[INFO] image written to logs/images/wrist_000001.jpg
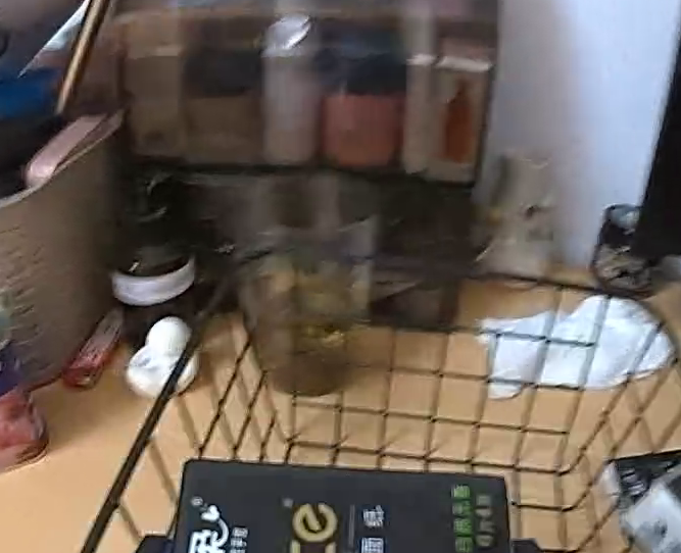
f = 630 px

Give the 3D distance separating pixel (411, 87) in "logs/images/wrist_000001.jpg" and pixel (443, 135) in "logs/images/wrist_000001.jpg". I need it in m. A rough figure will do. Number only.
0.04
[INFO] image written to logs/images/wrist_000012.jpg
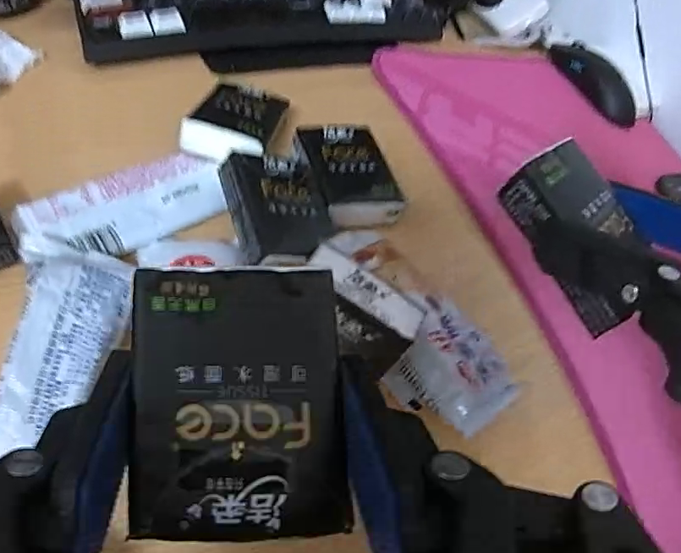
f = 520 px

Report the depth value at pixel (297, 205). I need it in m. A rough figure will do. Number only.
0.25
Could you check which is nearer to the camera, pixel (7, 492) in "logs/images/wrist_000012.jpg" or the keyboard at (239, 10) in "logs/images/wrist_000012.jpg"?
pixel (7, 492) in "logs/images/wrist_000012.jpg"
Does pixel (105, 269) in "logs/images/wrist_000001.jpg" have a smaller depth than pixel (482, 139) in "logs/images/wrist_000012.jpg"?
no
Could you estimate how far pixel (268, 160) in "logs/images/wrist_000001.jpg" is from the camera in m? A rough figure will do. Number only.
0.42
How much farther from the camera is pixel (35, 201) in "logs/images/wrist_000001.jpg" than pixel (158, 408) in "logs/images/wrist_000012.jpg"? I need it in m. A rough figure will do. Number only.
0.24
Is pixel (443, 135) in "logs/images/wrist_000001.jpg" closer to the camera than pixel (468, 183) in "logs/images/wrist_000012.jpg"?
no
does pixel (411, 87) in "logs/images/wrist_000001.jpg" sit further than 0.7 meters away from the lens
no
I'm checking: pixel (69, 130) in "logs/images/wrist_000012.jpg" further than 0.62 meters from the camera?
no
